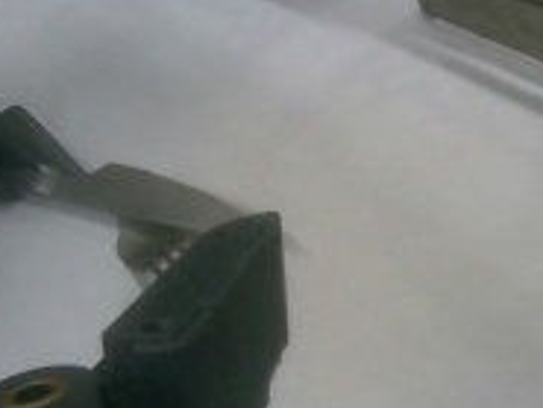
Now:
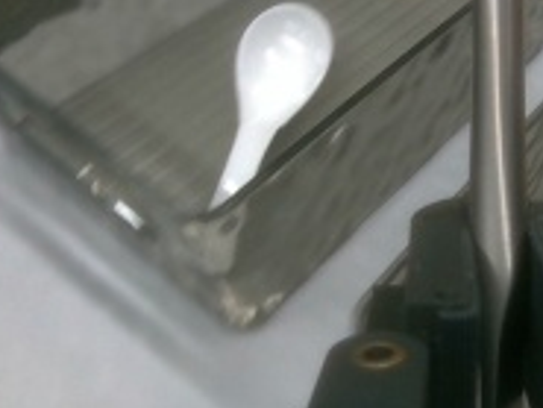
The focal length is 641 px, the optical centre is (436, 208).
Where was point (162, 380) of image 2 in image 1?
out of view
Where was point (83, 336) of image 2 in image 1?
[535, 136]
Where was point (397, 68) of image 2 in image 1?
out of view
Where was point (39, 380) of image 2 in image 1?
[508, 169]
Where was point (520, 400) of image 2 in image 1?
out of view
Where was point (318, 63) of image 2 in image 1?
out of view
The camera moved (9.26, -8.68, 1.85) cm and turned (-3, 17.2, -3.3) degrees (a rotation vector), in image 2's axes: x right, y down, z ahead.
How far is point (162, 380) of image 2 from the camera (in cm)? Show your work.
Match in image 1: out of view, so can't triangulate
Depth: about 22.2 cm
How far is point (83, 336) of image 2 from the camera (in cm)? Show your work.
Match in image 1: (535, 136)
Lens distortion: small
Corrected for the turn = (535, 136) rotated by (3, -17.2, 3.3) degrees = (346, 102)
Shift in x = 346 - 83 = 263 px
Pixels from centre = 346 - 436 = -90 px
Depth = (focal length * move right - pixels from centre * move ahead) / shift = (641 * 9.26 - (-90) * 1.85) / 263 = (5935.66 - (-166.5)) / 263 = 6102.16 / 263 = 23.2 cm
